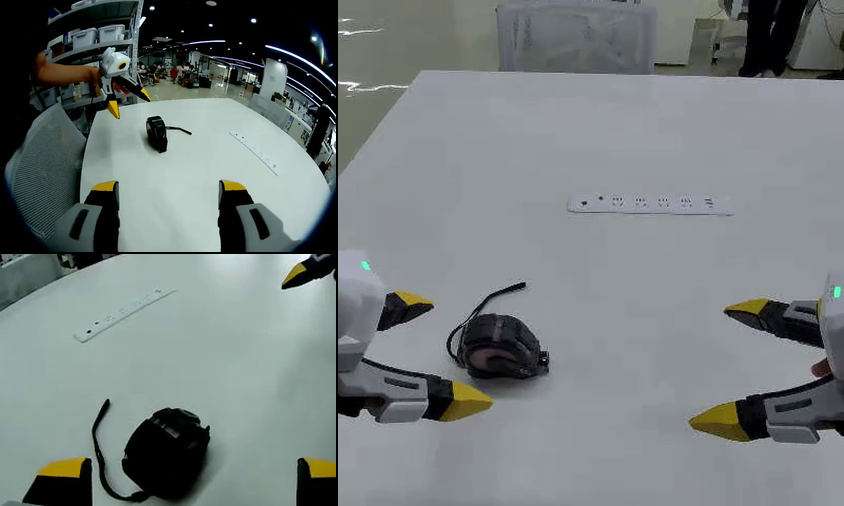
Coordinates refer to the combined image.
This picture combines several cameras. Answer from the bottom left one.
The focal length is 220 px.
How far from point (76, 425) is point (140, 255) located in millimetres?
958

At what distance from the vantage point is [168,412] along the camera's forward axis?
20.6cm

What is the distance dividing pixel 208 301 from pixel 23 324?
0.591m

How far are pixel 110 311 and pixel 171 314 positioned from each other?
0.551 ft

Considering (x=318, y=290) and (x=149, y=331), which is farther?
(x=318, y=290)

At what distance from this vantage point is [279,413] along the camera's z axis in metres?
0.275

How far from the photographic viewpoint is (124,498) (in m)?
0.220

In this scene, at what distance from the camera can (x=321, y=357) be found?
1.106 ft

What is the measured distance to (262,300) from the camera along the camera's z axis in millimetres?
510

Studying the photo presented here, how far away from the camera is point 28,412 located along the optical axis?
332 millimetres

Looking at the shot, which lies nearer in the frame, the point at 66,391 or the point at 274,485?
the point at 274,485

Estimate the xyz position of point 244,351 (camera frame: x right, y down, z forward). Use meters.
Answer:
(0.138, -0.051, 0.375)

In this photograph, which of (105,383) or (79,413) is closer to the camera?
(79,413)

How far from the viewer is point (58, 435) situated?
29.6 centimetres

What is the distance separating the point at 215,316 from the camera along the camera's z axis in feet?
1.553

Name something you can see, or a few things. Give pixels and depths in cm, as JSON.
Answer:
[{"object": "tape measure", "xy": [165, 451], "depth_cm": 17.9}]

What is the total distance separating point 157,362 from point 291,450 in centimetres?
25.6

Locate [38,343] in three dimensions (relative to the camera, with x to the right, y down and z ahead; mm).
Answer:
(-339, -86, 491)
